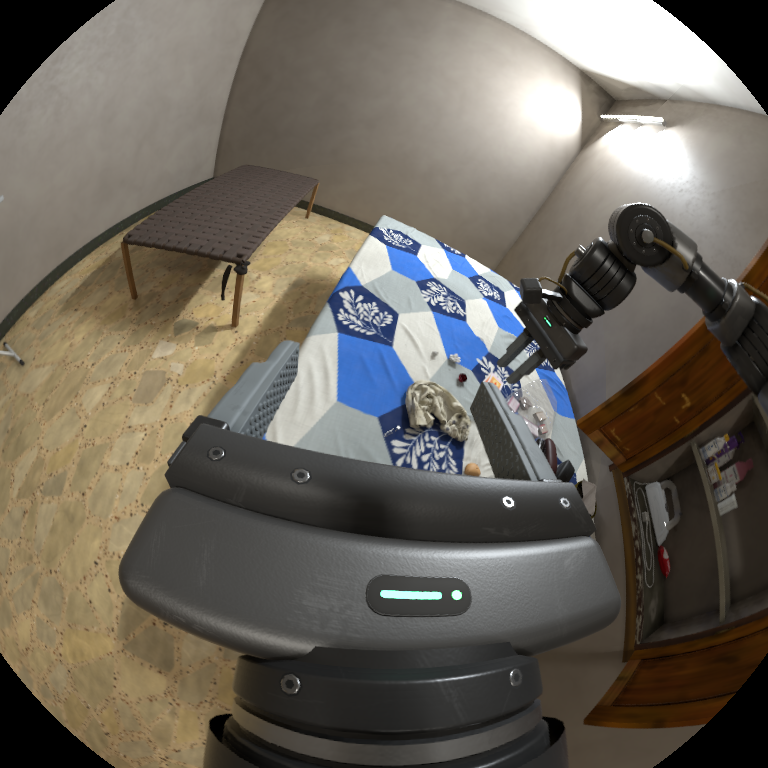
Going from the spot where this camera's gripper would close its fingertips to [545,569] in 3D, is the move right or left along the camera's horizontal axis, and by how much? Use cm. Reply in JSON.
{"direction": "right", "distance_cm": 3.2}

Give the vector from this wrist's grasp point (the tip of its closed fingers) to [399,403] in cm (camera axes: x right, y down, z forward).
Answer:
(3.9, 5.7, 61.2)

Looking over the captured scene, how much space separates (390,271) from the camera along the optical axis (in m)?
1.17

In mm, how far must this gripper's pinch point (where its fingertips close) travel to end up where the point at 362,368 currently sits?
637

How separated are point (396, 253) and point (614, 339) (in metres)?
1.18

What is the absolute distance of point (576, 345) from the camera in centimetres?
29.7

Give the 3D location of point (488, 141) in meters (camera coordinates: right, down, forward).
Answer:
(0.928, -2.154, 1.732)

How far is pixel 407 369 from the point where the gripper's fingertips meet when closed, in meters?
0.70

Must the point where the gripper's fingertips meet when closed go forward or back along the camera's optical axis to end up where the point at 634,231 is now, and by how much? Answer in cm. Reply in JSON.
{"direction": "forward", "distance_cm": 3.4}

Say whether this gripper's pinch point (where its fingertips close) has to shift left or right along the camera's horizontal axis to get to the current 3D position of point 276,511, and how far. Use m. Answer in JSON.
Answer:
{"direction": "left", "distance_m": 0.024}

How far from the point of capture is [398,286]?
1113 millimetres

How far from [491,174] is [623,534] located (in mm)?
2812

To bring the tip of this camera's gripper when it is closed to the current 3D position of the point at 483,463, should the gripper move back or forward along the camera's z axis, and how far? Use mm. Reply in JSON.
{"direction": "forward", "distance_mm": 601}

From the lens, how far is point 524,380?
3.610 ft

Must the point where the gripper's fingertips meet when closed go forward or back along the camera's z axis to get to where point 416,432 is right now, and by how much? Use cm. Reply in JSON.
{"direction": "forward", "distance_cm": 57.9}

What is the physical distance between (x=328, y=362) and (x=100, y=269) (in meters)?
2.04

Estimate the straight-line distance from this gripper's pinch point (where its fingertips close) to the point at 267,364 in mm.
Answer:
66

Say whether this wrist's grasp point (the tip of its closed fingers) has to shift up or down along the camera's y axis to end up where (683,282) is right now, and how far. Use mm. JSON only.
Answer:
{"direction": "up", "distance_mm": 111}

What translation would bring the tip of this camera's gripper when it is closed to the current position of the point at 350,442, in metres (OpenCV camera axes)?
(-0.081, 0.139, 0.489)

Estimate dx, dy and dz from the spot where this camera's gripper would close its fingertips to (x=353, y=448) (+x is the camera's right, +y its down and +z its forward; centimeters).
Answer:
(-7.3, 15.2, 48.3)
